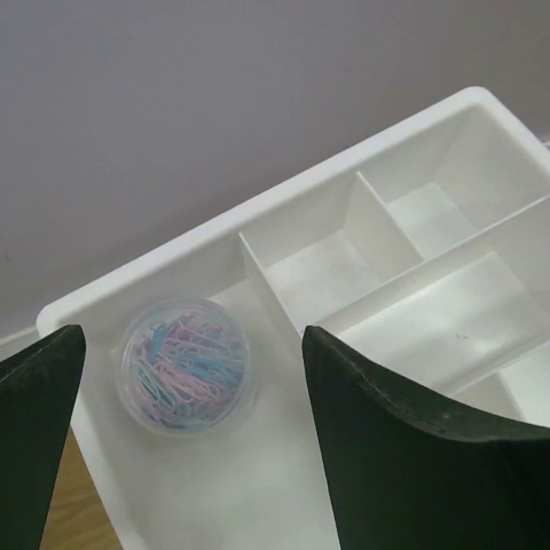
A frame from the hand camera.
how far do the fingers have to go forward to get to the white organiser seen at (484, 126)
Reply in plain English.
Only counting the approach direction, the white organiser seen at (484, 126) is forward of the fingertip plane by 0.11 meters.

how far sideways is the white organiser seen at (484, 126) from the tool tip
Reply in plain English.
The left/right displacement of the white organiser seen at (484, 126) relative to the tool tip is 0.13 meters to the right.

